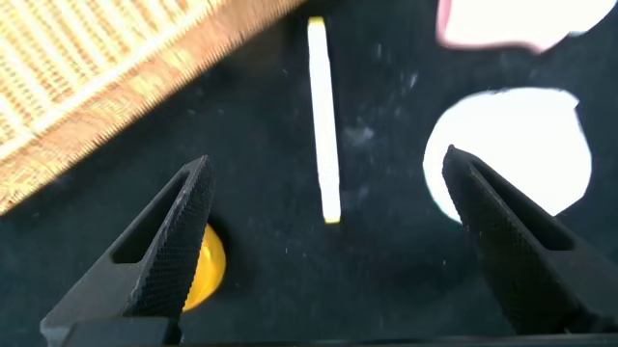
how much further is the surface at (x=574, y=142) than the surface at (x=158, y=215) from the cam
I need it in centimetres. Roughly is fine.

about 13 cm

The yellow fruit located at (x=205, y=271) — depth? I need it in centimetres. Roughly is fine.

about 22 cm

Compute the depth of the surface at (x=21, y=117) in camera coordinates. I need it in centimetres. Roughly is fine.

about 25 cm

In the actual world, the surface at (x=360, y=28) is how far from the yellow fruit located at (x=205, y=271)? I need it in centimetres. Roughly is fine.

about 22 cm

